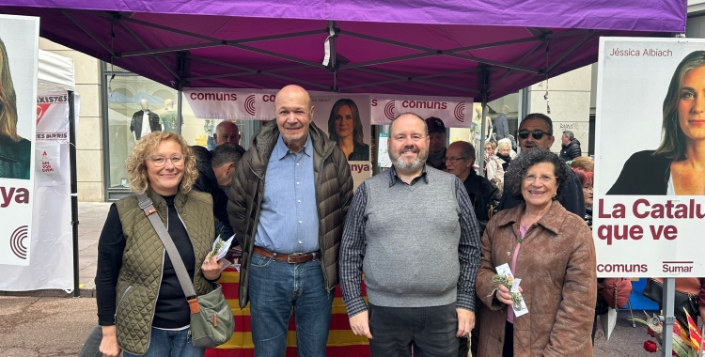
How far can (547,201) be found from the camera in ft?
7.77

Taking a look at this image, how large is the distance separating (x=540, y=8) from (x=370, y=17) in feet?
2.89

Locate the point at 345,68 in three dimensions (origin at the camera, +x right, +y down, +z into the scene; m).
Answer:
(-0.07, -1.10, 4.56)

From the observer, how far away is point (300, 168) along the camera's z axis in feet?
8.37

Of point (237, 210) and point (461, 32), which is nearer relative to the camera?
point (237, 210)

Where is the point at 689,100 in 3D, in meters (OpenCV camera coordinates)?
(1.86, -0.43, 2.54)

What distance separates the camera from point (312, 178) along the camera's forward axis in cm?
253

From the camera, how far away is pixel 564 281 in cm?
226

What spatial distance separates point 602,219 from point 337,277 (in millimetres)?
1512

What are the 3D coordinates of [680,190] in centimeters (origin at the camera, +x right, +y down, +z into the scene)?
(185, 7, 259)

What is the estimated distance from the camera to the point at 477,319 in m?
2.71

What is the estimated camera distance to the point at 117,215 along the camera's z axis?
2141mm

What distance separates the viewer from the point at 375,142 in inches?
247

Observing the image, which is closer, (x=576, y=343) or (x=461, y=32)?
(x=576, y=343)

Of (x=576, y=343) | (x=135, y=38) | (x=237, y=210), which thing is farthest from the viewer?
(x=135, y=38)

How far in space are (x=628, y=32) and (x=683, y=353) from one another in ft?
6.87

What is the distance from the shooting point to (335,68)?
465 centimetres

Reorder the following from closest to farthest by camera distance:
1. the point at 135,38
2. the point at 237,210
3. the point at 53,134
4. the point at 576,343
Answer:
1. the point at 576,343
2. the point at 237,210
3. the point at 135,38
4. the point at 53,134

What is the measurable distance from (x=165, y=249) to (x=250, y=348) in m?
1.66

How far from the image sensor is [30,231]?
2289mm

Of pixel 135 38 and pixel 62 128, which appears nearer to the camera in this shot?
pixel 135 38

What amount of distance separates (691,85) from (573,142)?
7.76 m

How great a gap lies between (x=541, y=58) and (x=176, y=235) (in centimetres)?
351
